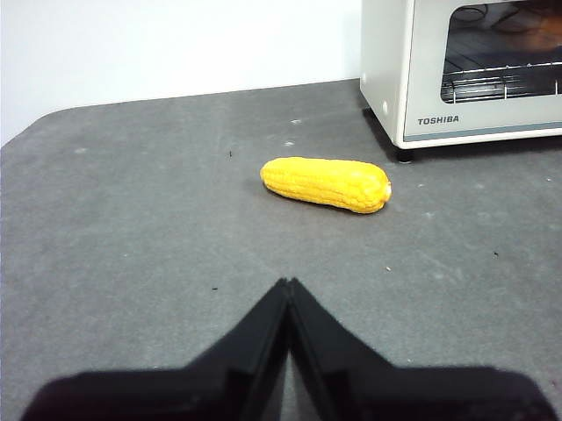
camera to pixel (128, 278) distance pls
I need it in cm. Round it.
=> Somewhere near 32 centimetres.
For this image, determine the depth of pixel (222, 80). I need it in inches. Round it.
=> Roughly 28 inches.
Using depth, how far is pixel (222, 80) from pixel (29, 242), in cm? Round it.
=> My estimate is 45 centimetres.
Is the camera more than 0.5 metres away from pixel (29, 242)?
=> no
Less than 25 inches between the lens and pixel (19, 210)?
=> yes
